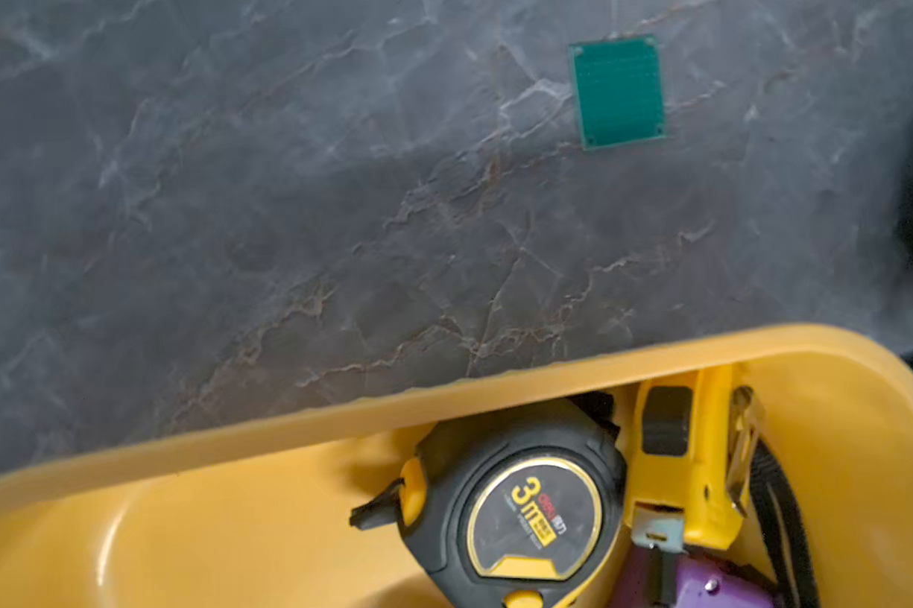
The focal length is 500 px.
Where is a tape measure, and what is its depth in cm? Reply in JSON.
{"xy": [503, 498], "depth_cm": 13.2}
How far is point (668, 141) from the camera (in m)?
0.167
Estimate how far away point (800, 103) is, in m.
0.175
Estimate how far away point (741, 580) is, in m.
0.163
